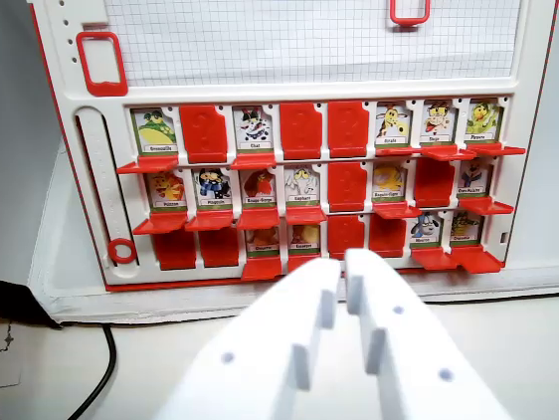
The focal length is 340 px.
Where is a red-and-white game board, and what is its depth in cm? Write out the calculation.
Location: (314, 149)
Opposite edges: (68, 144), (525, 144)
Apparent size = 525 − 68 = 457 px
Physical size ≈ 31.2 cm
Distance from the camera = focal length × physical size ÷ apparent size = 340 × 31.2 ÷ 457 = 23.2 cm
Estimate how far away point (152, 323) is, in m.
0.277
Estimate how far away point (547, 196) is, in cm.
27.3
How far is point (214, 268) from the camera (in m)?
0.265
